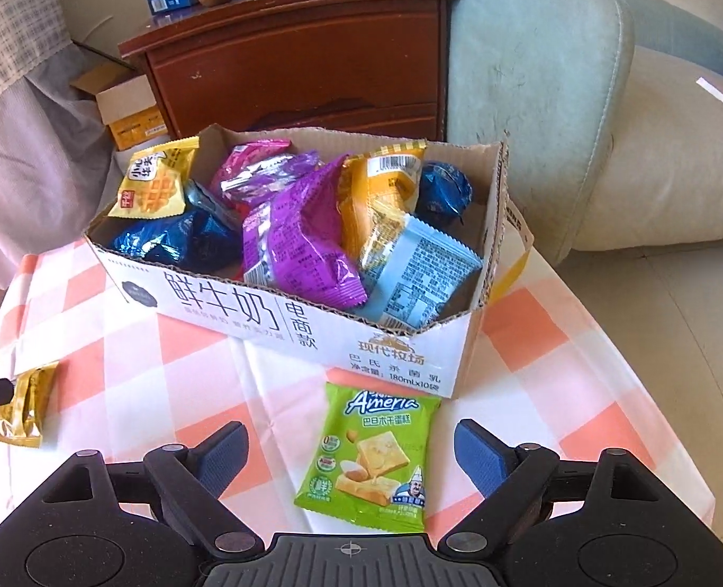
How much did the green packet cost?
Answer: I can't tell its price from the photo.
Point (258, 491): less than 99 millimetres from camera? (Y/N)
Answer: N
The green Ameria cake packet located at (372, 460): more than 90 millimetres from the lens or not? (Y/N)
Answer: Y
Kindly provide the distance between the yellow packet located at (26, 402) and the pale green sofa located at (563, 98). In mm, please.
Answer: approximately 566 millimetres
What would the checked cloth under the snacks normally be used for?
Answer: It is normally used to cover and protect a table.
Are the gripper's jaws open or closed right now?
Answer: They are open.
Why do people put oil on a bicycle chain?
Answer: Oil reduces friction and wear and helps keep the chain from rusting.
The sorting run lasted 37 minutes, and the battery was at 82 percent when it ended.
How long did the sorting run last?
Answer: The sorting run lasted 37 minutes.
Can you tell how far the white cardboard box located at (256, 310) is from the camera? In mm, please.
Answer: approximately 224 millimetres
